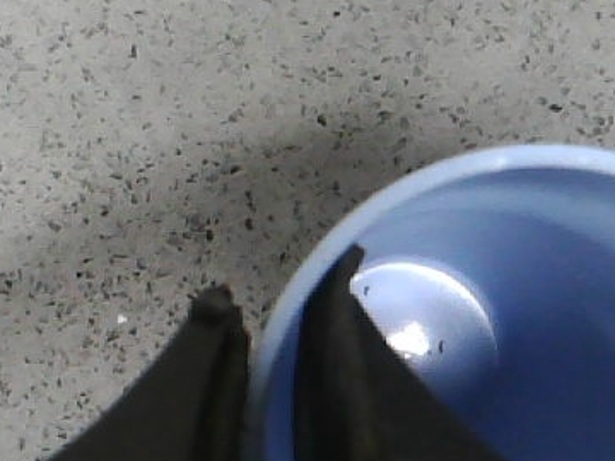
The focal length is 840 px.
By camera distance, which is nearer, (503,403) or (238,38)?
(503,403)

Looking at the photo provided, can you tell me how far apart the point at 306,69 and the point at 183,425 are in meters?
0.151

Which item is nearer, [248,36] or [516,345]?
[516,345]

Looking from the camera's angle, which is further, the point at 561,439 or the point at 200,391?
the point at 561,439

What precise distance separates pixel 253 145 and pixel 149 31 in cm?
4.2

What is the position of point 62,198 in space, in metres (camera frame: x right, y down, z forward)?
(-0.063, -0.008, 0.215)

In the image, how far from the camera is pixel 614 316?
152 millimetres

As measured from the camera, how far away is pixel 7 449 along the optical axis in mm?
209

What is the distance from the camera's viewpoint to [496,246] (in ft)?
0.567

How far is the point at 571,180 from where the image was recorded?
122 millimetres

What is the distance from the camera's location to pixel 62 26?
220mm

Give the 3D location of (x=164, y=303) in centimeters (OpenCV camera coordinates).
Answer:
(-3.6, 1.8, 21.3)

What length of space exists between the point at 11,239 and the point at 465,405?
0.120 metres

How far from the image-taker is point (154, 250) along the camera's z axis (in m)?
0.214

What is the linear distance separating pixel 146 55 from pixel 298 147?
4.8 centimetres

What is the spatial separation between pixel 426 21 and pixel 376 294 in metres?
0.075

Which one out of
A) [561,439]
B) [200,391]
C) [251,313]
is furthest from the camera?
[251,313]

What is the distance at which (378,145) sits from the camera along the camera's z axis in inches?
8.57

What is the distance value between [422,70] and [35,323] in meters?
0.119

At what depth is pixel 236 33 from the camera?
22.0 cm

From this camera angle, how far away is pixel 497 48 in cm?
22.1

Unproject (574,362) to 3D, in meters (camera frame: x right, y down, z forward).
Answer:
(0.052, 0.025, 0.168)

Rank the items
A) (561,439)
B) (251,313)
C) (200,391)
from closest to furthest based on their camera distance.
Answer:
(200,391)
(561,439)
(251,313)
